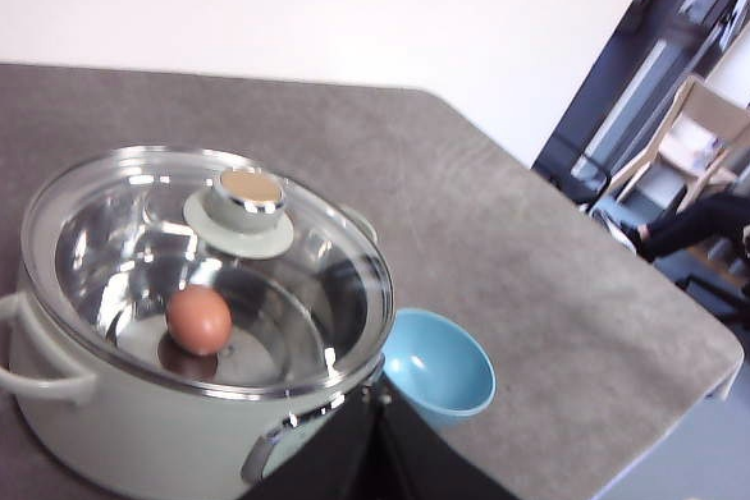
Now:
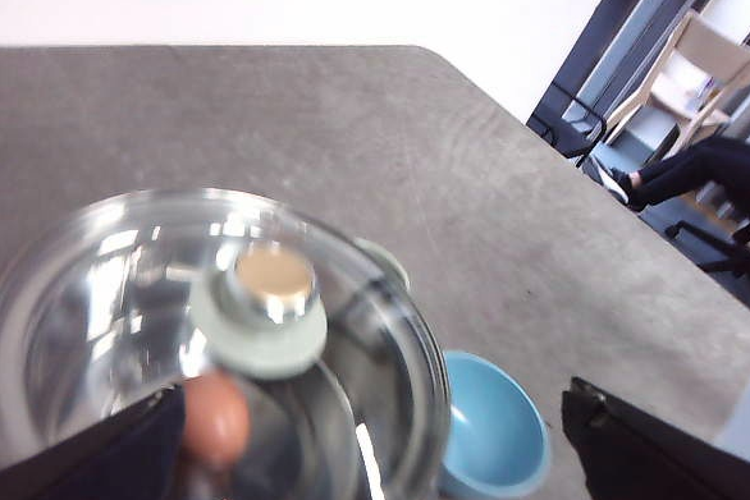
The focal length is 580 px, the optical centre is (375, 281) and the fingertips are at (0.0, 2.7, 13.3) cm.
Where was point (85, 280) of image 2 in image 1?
[108, 207]
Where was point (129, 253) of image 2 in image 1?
[145, 193]
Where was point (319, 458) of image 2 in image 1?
[287, 364]
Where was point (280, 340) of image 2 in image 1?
[255, 237]
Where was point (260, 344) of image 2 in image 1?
[238, 237]
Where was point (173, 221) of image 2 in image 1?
[180, 171]
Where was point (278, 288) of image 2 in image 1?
[254, 196]
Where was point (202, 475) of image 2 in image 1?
[191, 361]
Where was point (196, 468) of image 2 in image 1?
[186, 356]
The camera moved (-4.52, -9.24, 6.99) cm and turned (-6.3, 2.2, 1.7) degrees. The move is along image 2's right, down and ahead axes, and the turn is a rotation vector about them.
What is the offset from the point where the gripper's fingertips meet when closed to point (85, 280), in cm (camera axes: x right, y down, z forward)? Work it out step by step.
Match in image 1: (108, 207)
Lens distortion: small
Without the rotation = (108, 207) rotated by (6.3, -2.2, -1.7) degrees = (72, 148)
Disparity in y = 148 - 280 = -132 px
Pixels from centre = 148 - 281 = -133 px
Depth = (focal length * move down - pixels from centre * move ahead) / disparity = (580 * (-9.24) - (-133) * 6.99) / (-132) = (-5359.2 - (-929.67)) / (-132) = -4429.53 / (-132) = 33.6 cm
Right of the camera = (x - centre x) * depth / focal length = (85 - 375) * 33.6 / 580 = -16.8 cm
Down from the camera = (y - centre y) * depth / focal length = (280 - 281) * 33.6 / 580 = -0.1 cm
Offset = (right, down, depth) - fingertips = (-16.8, -0.1, 33.6) - (0.0, 2.7, 13.3) = (-16.8, -2.8, 20.3) cm
Between the fingers? no
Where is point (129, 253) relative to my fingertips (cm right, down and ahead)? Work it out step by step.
Match in image 1: (145, 193)
Lens distortion: small
Without the rotation = (145, 193) rotated by (6.3, -2.2, -1.7) degrees = (110, 132)
Disparity in y = 132 - 253 = -121 px
Pixels from centre = 132 - 281 = -149 px
Depth = (focal length * move down - pixels from centre * move ahead) / disparity = (580 * (-9.24) - (-149) * 6.99) / (-121) = (-5359.2 - (-1041.51)) / (-121) = -4317.69 / (-121) = 35.7 cm
Right of the camera = (x - centre x) * depth / focal length = (129 - 375) * 35.7 / 580 = -15.1 cm
Down from the camera = (y - centre y) * depth / focal length = (253 - 281) * 35.7 / 580 = -1.7 cm
Offset = (right, down, depth) - fingertips = (-15.1, -1.7, 35.7) - (0.0, 2.7, 13.3) = (-15.1, -4.4, 22.4) cm
Between the fingers? no
